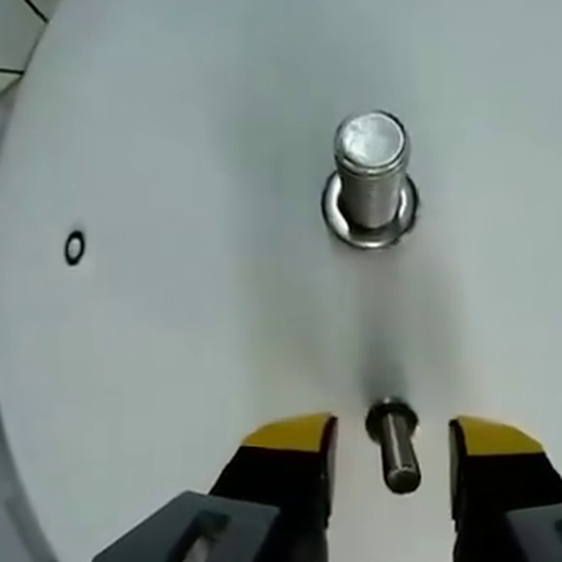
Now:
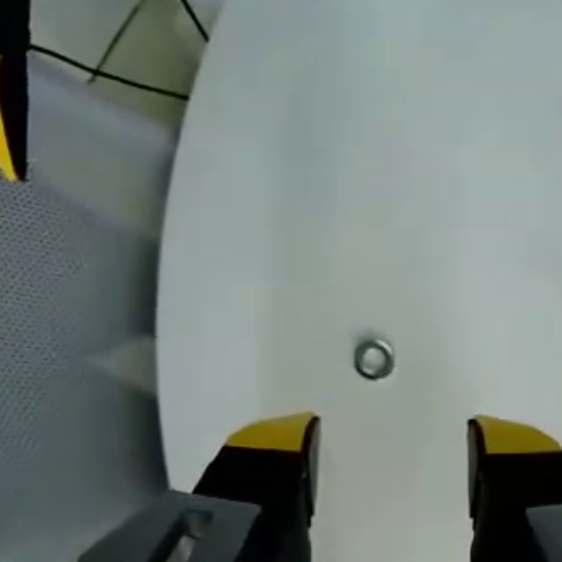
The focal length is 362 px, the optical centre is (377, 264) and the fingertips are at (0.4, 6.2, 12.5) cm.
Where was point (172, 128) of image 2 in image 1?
[12, 101]
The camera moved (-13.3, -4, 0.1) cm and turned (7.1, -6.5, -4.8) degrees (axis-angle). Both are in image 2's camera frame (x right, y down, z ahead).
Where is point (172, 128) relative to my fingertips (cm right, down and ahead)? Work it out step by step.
In image 1: (12, 101)
Lens distortion: too large to triangulate
Depth ~ 21.5 cm
Right of the camera ~ -14.6 cm
Down from the camera ~ -9.7 cm
Offset = (right, down, depth) - fingertips = (-14.6, -9.7, 21.5) - (0.4, 6.2, 12.5) = (-15.0, -15.9, 9.0) cm
Between the fingers? no
